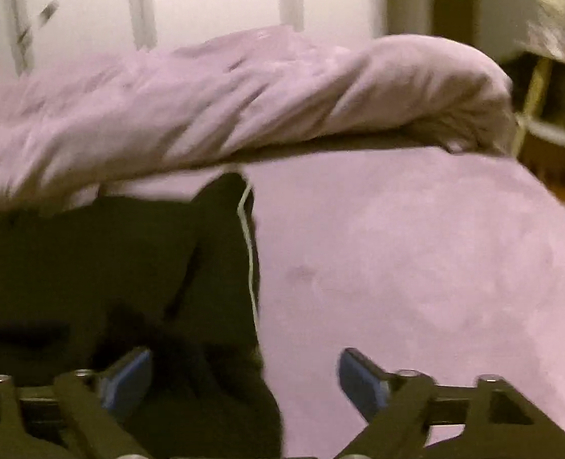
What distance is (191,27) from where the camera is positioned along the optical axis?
1810 mm

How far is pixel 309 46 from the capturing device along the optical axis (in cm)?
104.3

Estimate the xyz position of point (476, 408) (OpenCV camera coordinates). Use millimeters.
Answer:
(45, 39, 71)

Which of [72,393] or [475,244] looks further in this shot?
[475,244]

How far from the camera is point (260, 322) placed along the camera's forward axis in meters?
0.28

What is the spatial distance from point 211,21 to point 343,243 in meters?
1.89

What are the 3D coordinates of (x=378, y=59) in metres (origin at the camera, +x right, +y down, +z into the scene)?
(0.155, -0.269, 0.543)

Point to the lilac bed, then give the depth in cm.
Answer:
(442, 277), 30.8 cm

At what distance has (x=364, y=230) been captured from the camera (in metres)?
0.38

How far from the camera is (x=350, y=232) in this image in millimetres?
372

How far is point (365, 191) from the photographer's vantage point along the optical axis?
1.472 feet

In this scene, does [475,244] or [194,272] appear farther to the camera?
[475,244]

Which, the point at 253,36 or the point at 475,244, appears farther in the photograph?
the point at 253,36

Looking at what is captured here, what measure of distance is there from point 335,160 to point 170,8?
175.6 centimetres

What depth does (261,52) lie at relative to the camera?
1.06 meters

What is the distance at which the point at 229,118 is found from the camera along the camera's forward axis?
53.7cm

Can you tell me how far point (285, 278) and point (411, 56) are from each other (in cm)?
43.1

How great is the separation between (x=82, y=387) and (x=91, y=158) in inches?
19.78
